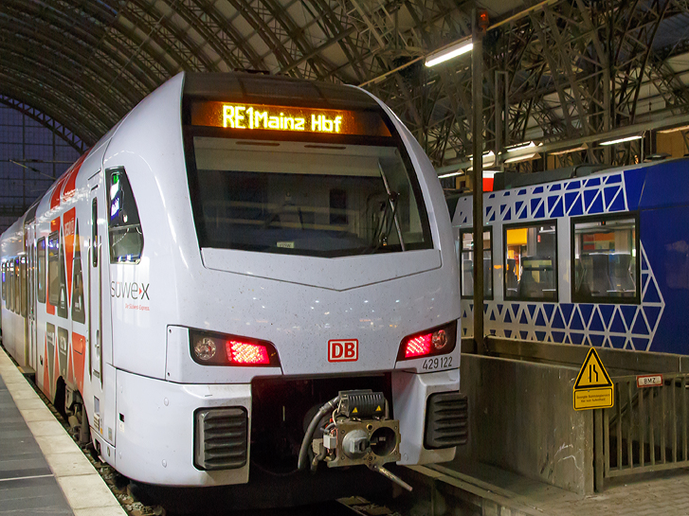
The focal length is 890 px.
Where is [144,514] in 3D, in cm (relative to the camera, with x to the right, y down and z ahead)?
(-158, 205, 727)

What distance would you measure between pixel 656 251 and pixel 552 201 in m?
2.31

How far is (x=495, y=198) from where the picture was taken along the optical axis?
1404 centimetres

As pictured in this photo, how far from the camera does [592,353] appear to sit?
245 inches

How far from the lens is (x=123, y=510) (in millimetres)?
6081

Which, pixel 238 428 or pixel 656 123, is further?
pixel 656 123

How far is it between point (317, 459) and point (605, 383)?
222 cm

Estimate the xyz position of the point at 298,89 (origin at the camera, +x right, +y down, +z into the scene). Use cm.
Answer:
(-33, -121, 644)

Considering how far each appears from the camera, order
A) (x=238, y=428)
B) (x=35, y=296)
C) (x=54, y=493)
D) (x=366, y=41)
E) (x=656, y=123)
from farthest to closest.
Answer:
(x=366, y=41) → (x=656, y=123) → (x=35, y=296) → (x=54, y=493) → (x=238, y=428)

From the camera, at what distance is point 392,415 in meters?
5.87

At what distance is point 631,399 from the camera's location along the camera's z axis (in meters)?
6.66

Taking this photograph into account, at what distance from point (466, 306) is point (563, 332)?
10.5 ft

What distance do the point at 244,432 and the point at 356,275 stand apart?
1.18 m

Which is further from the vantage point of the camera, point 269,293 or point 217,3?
point 217,3

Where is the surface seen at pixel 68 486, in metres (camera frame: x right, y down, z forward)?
(-2.06, 1.72, 6.91)

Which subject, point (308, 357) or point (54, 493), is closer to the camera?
point (308, 357)

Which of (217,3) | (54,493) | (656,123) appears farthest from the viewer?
(217,3)

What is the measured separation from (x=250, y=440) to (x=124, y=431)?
0.88 meters

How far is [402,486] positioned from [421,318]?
1.10 metres

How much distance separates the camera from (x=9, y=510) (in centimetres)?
629

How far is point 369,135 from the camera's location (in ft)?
20.7

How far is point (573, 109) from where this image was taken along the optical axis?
3214 cm

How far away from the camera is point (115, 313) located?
20.5 ft
